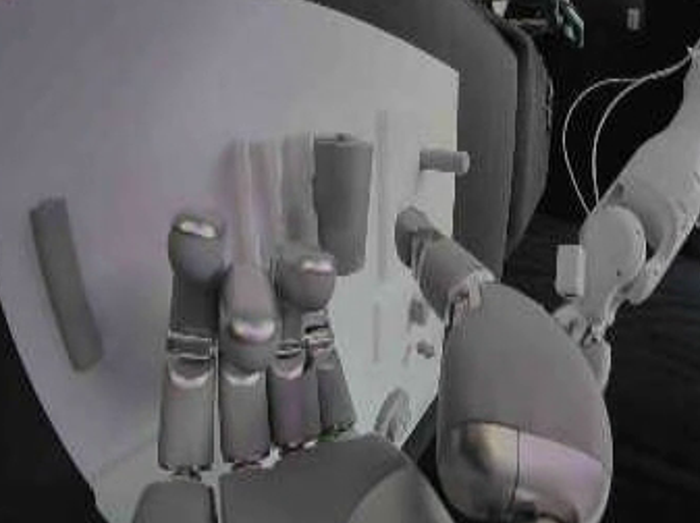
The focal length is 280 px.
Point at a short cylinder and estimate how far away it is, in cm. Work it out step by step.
Pixel: (343, 200)
Edges: (314, 205), (368, 205)
Size in pixels = 368 - 314 = 54 px
Physical size ≈ 2.9 cm
Depth = focal length · physical size / size in pixels = 280 · 2.9 / 54 = 15.0 cm
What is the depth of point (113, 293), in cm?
8.7
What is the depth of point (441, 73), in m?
0.24
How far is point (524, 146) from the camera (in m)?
0.77
